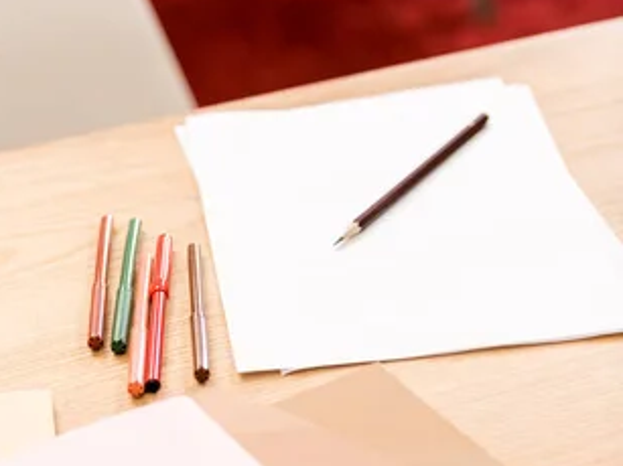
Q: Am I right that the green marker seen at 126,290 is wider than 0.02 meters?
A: No.
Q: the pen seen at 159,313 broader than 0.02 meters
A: No.
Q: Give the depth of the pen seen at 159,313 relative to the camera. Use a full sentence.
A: Relative to the camera, the pen seen at 159,313 sits at a depth of 1.7 meters.
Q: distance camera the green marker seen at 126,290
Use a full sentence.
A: The green marker seen at 126,290 appears at a camera distance of 1.7 meters.
